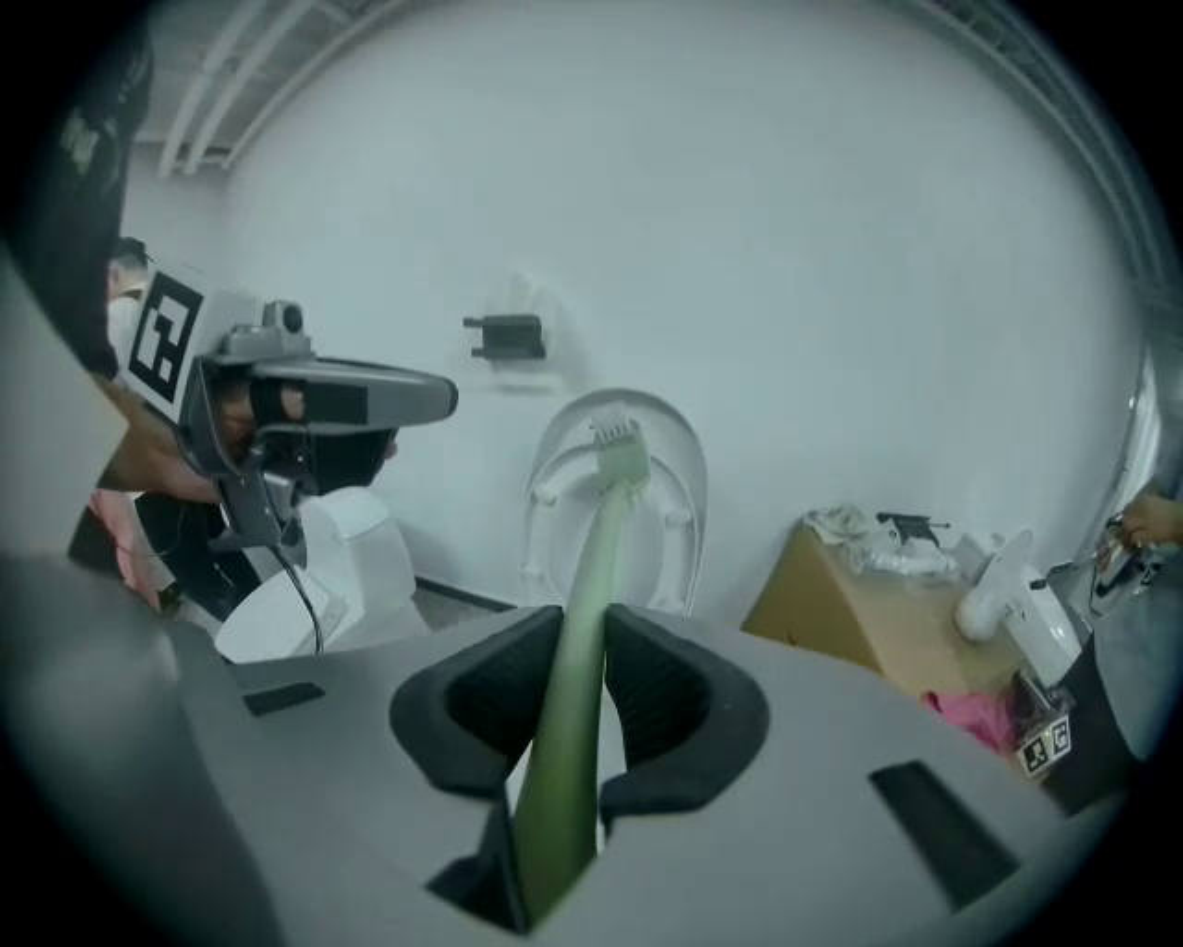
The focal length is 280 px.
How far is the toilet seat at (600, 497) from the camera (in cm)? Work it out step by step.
True size ≈ 36.0 cm
Edges: (527, 493), (705, 505)
Apparent size = sqrt((705 - 527)^2 + (505 - 493)^2) = 178 px
Distance = focal length * true size / apparent size = 280 * 36.0 / 178 = 56.6 cm
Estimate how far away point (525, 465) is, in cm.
83.3
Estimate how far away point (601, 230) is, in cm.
54.1
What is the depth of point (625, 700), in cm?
8.4
